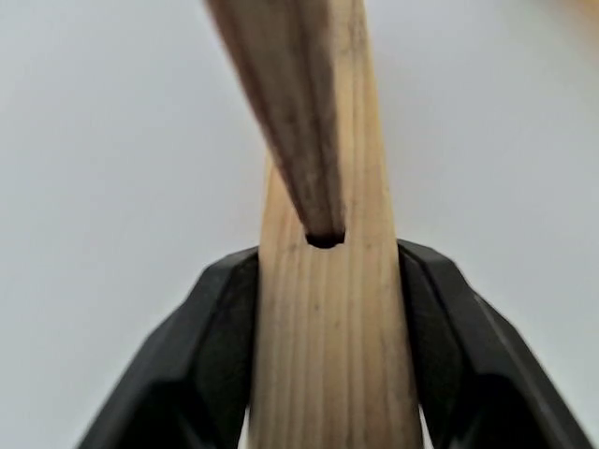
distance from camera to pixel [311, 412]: 6.6 cm.
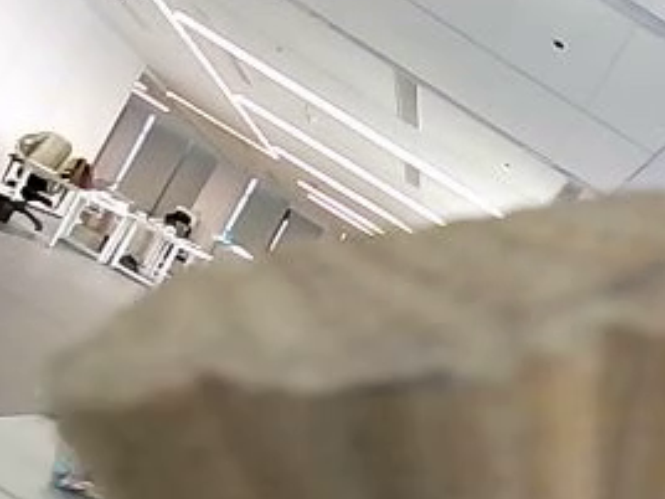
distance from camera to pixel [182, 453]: 5.5 cm.
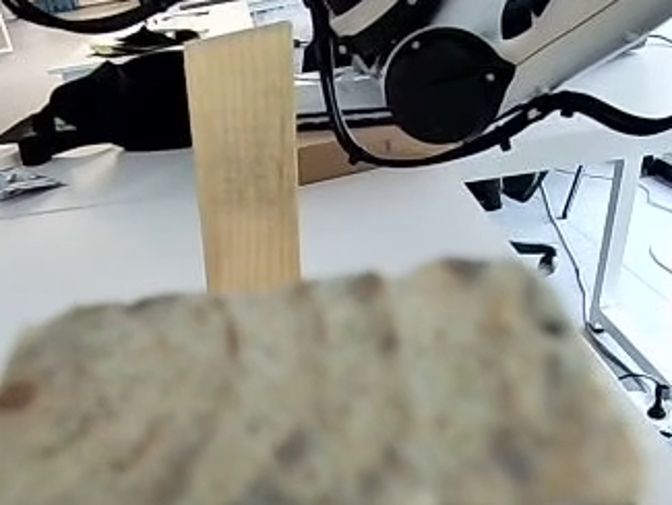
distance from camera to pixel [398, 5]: 38.7 cm.
